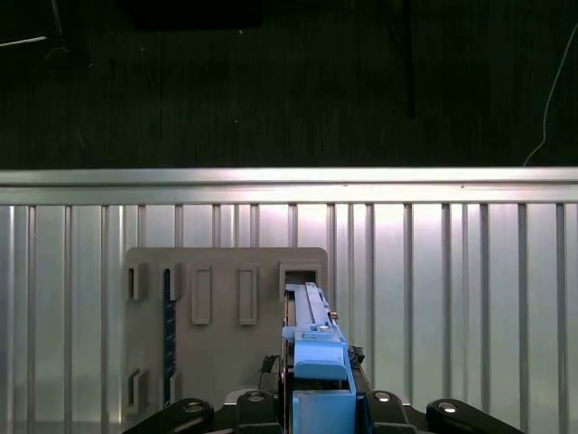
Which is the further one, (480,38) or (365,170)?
(480,38)

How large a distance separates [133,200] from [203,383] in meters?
0.202

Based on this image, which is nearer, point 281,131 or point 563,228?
point 563,228

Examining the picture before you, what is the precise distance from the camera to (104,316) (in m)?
0.372

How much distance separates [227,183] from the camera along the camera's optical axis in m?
0.371

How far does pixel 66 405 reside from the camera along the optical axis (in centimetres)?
37.1

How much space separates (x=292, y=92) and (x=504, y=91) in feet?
2.331

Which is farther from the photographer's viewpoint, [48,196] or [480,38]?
[480,38]

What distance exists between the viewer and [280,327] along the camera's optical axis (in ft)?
1.180

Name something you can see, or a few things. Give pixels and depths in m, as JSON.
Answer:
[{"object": "disk", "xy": [314, 348], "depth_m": 0.132}, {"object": "holder plate", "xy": [217, 361], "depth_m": 0.361}]

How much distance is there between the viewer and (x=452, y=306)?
14.45 inches

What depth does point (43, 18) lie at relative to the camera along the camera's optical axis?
44.01 inches

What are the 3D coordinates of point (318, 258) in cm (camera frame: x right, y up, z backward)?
(3.0, -3.8, -36.4)

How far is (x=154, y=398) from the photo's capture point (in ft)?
1.178

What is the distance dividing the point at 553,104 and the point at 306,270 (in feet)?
4.215

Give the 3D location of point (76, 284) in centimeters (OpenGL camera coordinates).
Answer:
(-22.4, -6.6, -37.2)

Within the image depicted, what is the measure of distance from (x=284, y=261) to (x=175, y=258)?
0.111m

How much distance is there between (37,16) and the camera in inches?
42.11
